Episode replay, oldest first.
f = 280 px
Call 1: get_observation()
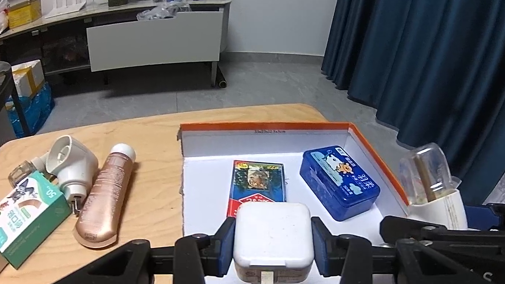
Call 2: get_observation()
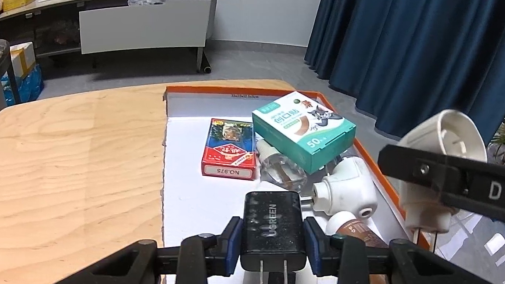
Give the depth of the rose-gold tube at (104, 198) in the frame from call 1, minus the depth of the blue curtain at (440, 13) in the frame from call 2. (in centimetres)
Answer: -58.1 cm
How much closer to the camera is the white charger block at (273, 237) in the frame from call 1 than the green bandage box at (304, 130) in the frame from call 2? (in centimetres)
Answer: 15.6 cm
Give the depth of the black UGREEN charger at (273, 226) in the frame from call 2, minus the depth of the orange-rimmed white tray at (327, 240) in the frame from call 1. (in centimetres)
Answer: 2.4 cm
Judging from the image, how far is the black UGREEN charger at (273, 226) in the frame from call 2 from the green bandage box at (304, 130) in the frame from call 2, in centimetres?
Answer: ~16.4 cm
